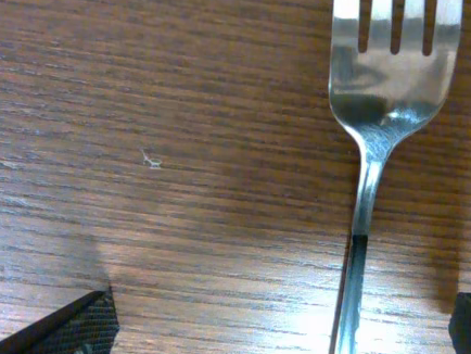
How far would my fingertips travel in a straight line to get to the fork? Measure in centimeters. 6.3 centimeters
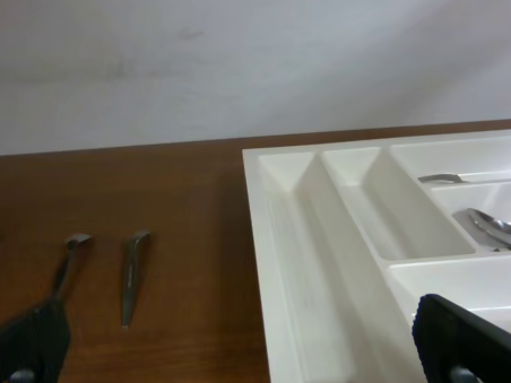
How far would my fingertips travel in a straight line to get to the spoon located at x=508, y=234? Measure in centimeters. 36.7 centimeters
